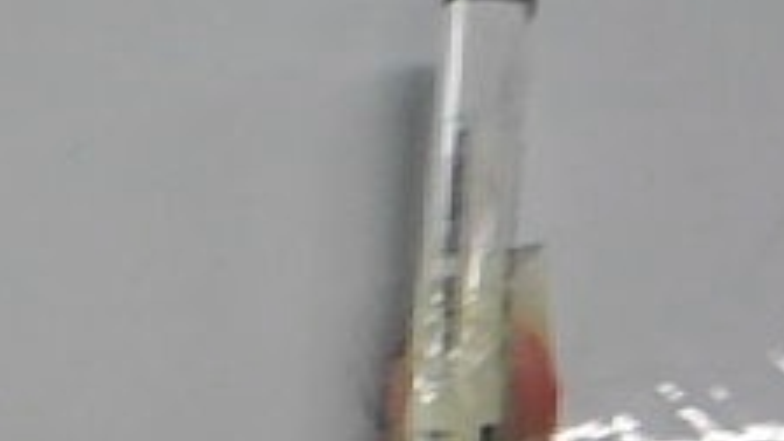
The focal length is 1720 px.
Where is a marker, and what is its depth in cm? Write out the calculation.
Pixel: (460, 316)
Opposite edges: (407, 358), (505, 364)
Apparent span = sqrt((505 - 407)**2 + (364 - 358)**2) = 98 px
Physical span ~ 1.7 cm
Depth = focal length * physical span / apparent span = 1720 * 1.7 / 98 = 29.8 cm
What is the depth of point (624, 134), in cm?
31.6
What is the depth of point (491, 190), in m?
0.304
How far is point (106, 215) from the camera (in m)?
0.318
